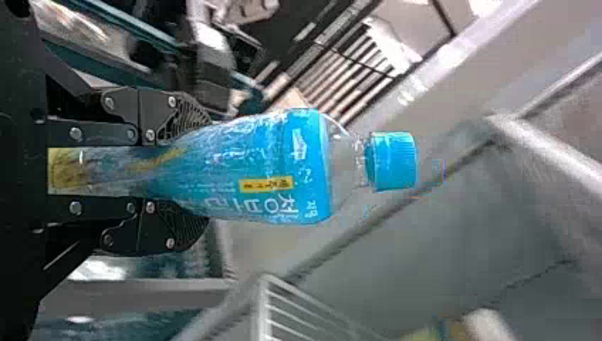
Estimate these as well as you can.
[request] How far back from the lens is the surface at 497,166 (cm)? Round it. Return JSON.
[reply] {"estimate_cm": 32}
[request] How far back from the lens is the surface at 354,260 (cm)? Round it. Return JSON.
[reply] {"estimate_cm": 37}
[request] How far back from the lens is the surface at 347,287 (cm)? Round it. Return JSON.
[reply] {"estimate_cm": 40}
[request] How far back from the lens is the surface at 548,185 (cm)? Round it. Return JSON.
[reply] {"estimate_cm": 27}
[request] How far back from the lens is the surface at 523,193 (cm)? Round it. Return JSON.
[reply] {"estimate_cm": 35}
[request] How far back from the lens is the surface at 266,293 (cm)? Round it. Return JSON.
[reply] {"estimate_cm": 33}
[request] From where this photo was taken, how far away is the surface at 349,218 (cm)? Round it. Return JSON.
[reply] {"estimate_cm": 33}
